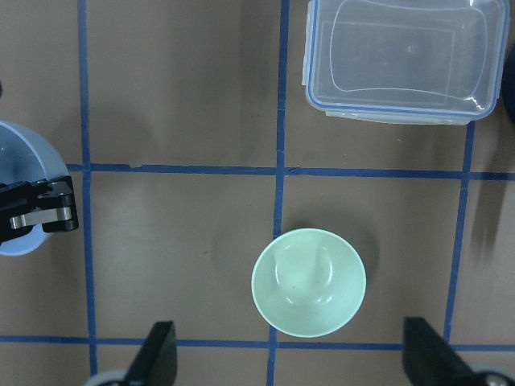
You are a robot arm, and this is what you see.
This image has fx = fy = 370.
hand lateral shift for the green bowl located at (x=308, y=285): 5.2 centimeters to the right
camera-to-green bowl distance: 49.5 centimeters
